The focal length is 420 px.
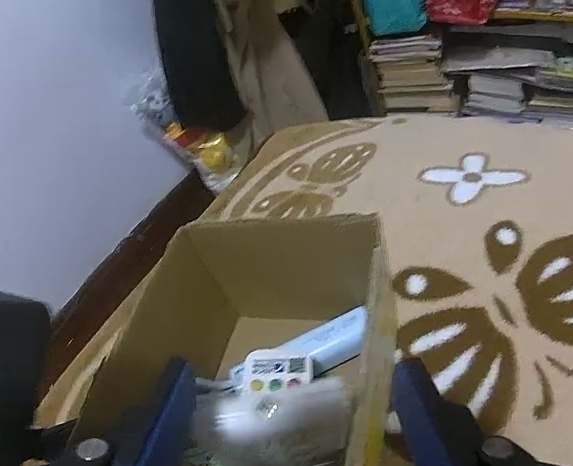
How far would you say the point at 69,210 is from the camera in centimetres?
107.7

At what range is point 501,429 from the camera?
0.728ft

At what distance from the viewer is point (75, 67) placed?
3.261 feet

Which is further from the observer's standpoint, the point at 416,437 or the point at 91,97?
the point at 91,97

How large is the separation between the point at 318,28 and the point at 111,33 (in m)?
0.596

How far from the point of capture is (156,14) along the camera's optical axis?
0.979 meters

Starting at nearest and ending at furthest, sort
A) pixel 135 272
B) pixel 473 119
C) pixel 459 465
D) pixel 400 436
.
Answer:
pixel 459 465 < pixel 400 436 < pixel 473 119 < pixel 135 272

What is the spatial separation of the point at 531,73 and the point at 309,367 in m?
1.048

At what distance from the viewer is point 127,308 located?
44.9cm

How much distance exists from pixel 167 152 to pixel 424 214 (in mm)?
1089

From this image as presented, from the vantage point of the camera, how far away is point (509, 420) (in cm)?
22.5

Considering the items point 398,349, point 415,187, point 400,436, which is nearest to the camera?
point 400,436

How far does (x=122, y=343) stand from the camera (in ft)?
0.765

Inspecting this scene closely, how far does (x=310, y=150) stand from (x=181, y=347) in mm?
367

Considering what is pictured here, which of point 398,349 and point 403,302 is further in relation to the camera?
point 403,302

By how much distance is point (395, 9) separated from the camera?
0.918m

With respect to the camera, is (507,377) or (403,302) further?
(403,302)

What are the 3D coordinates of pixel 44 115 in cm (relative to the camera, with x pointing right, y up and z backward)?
(-64.5, 32.1, -96.0)

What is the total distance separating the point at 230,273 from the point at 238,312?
53 millimetres

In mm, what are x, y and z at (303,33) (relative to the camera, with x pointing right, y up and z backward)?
(46, 559, -1086)

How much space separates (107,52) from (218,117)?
392 mm

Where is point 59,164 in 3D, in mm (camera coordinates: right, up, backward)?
(-621, 195, -1025)

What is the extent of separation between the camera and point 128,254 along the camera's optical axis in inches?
48.87
